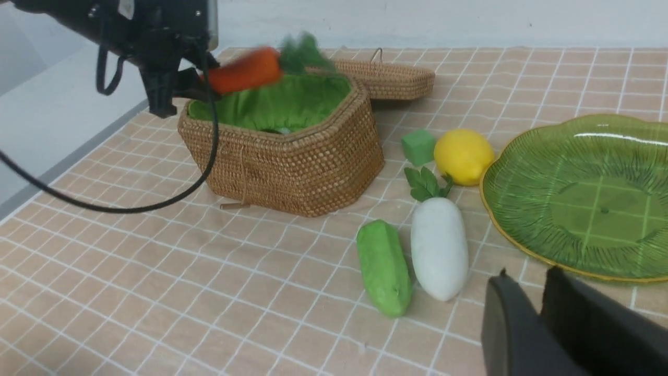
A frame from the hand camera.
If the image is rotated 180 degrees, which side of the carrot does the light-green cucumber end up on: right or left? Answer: left
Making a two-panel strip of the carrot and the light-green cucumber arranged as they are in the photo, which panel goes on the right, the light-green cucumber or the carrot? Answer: the light-green cucumber
